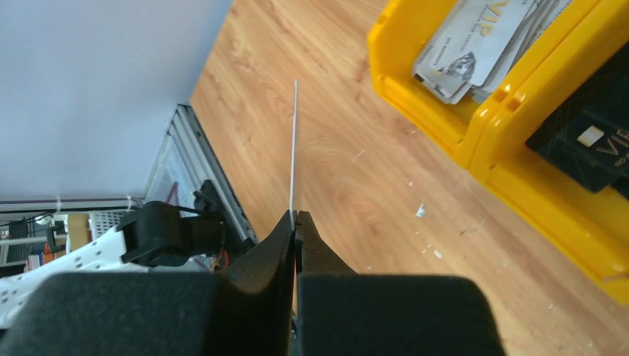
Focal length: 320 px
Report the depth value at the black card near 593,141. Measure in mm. Maybe 204 mm.
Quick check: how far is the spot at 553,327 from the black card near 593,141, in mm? 137 mm or so.
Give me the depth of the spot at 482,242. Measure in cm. It's roughly 26.7 cm from the lens.
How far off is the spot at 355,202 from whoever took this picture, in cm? Around 35.8 cm.
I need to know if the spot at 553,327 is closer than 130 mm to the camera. No.
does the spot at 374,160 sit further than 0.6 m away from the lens No.
